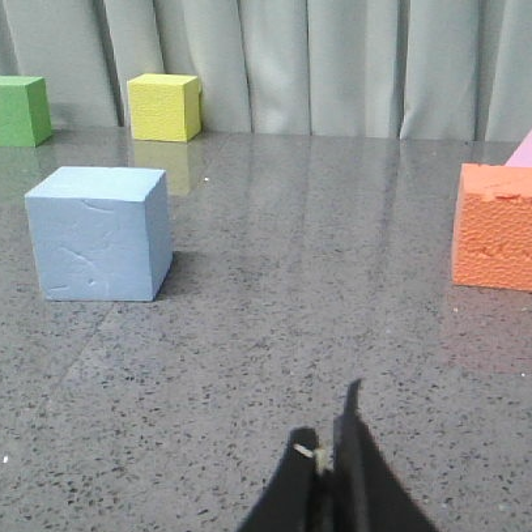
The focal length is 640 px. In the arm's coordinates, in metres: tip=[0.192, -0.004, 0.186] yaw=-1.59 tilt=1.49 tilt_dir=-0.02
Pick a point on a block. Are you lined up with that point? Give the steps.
Block: pixel (101, 234)
Going straight down, the gripper lands: below the image
Error right in the image: about -0.118 m
Error up in the image: about 0.229 m
Image right, in the arm's axes = (cos(yaw), sin(yaw)) = (cos(-1.59), sin(-1.59)) = (-0.019, -1.000)
Image up, in the arm's axes = (-sin(yaw), cos(yaw)) = (1.000, -0.019)
Move = error right * image right + error up * image up = -0.118 * (-0.019, -1.000) + 0.229 * (1.000, -0.019) = (0.231, 0.114) m
Target = tip + move = (0.192, -0.004) + (0.231, 0.114) = (0.423, 0.110) m
Distance to move = sqrt(0.231^2 + 0.114^2) = 0.258 m
Lined up (within 0.02 m)? 0.258 >= 0.02, so no
